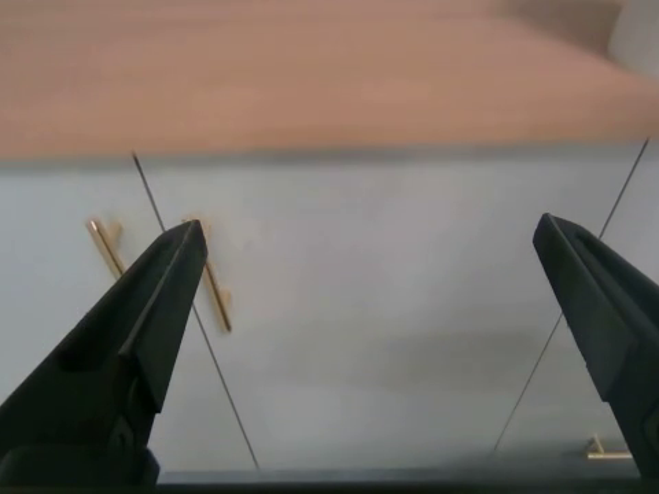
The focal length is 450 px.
Question: Point (85, 242) from point (468, 356), distance (millimeters)? No need to be exact.
Answer: 453

Question: From where this photo was taken, how far away is point (639, 242) (millimeters)? No need to be exact.
Answer: 410

Question: Looking at this photo, what's the depth of point (85, 242) (millimeters)? No need to be exact.
Answer: 410

Question: What depth does the camera see point (278, 39) at (millimeters)? No need to be exact.
Answer: 335

Question: What's the depth of point (625, 225) in this frame (millimeters)? No need to be exact.
Answer: 393

Question: Point (652, 124) and point (468, 356): which is further from the camera?
Answer: point (468, 356)

Question: How far does the camera sit from point (92, 80) (millimeters)? No need to be exact.
Answer: 315

